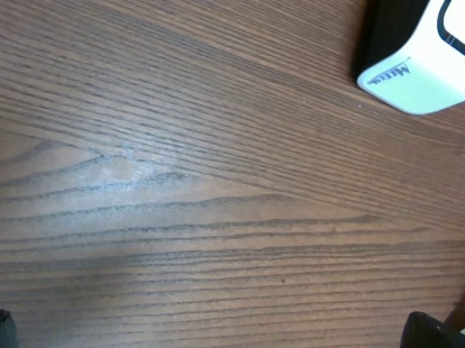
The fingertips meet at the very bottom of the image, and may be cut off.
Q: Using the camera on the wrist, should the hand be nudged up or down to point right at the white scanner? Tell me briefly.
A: In the picture, up.
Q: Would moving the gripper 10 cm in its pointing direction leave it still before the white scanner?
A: yes
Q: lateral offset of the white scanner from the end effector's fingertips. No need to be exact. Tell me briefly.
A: Close to 17 cm right.
